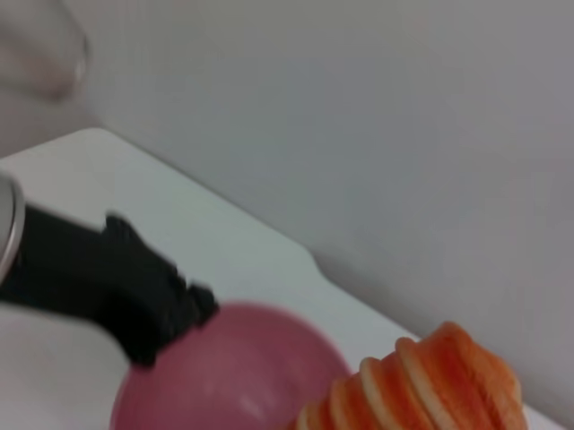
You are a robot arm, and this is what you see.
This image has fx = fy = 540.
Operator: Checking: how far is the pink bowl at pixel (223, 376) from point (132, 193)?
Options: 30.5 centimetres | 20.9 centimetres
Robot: 30.5 centimetres
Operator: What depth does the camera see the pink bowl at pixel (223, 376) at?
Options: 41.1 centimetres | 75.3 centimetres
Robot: 41.1 centimetres
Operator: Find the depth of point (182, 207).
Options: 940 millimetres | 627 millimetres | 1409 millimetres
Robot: 627 millimetres
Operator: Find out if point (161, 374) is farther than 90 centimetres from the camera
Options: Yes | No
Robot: No
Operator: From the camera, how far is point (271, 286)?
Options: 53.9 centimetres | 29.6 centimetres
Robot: 53.9 centimetres
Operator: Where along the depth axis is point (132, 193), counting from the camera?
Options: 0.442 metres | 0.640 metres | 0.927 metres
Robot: 0.640 metres
